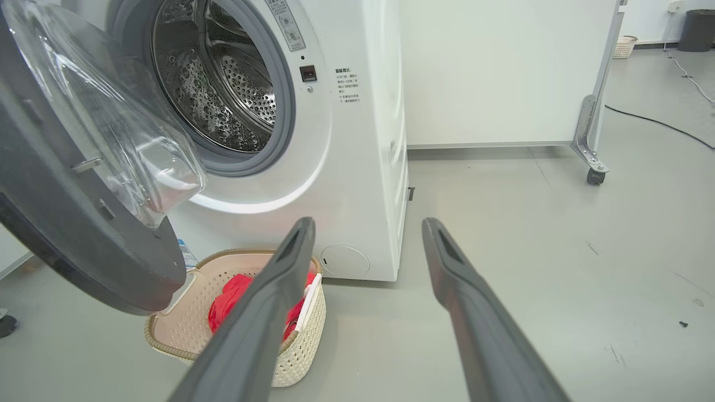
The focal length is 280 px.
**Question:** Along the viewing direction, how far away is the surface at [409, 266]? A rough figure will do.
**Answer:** Roughly 68 centimeters from the viewpoint.

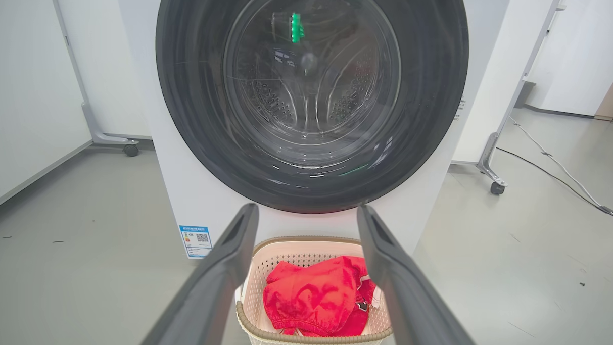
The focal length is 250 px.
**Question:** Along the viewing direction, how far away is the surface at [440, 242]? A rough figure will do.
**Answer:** Roughly 76 centimeters from the viewpoint.

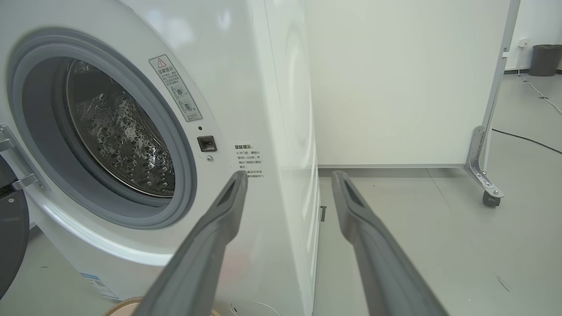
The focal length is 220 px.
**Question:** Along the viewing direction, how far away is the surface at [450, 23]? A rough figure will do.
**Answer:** Roughly 57 centimeters from the viewpoint.

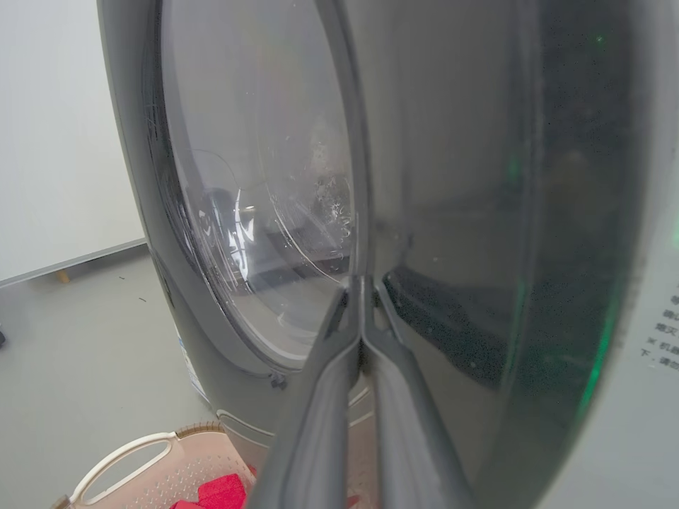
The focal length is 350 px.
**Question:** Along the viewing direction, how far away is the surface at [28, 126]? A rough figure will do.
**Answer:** Roughly 86 centimeters from the viewpoint.

